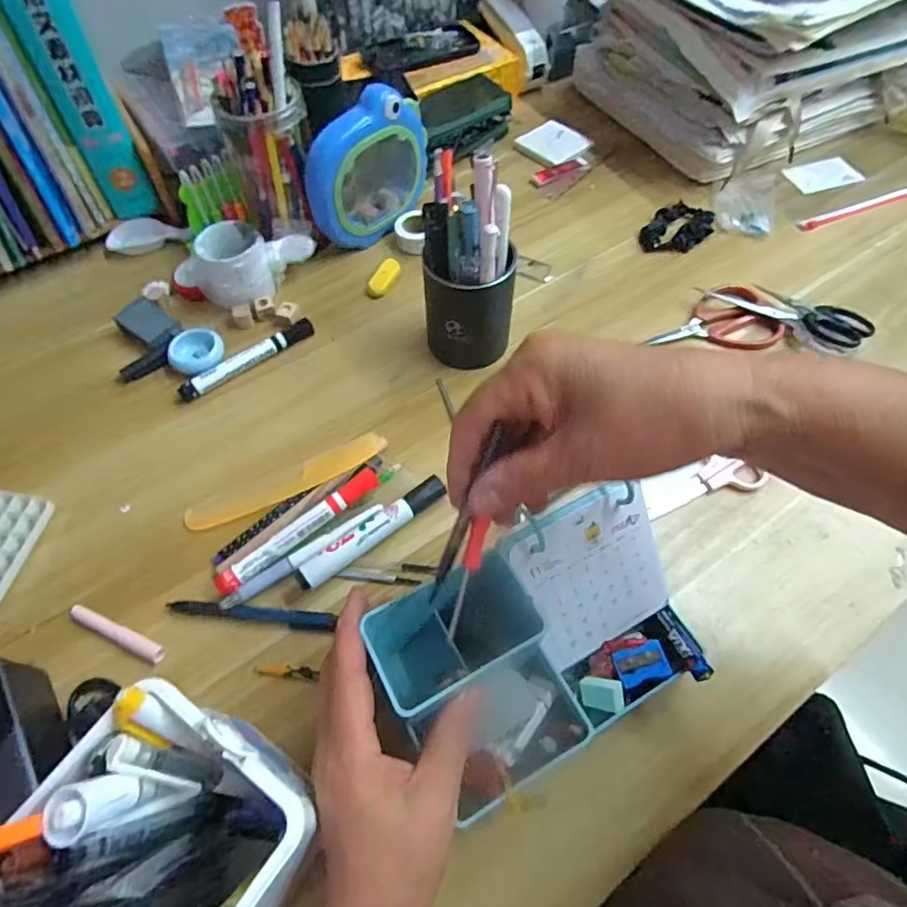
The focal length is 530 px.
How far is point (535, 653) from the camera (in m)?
0.272
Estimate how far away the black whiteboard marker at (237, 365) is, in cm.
51.0
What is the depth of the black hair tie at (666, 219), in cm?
60.5
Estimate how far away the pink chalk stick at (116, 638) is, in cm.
38.2
